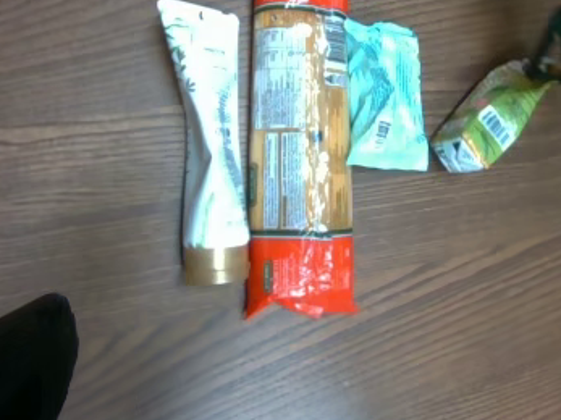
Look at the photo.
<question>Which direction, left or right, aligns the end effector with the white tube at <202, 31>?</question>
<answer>Left</answer>
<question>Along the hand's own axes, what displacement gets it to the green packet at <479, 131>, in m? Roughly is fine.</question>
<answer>0.12 meters right, 0.12 meters down, 0.33 meters forward</answer>
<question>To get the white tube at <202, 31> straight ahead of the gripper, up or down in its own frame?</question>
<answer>Down</answer>
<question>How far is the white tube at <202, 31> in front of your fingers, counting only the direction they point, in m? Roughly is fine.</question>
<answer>About 0.32 meters</answer>
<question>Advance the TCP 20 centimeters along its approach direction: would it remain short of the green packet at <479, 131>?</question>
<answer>Yep</answer>
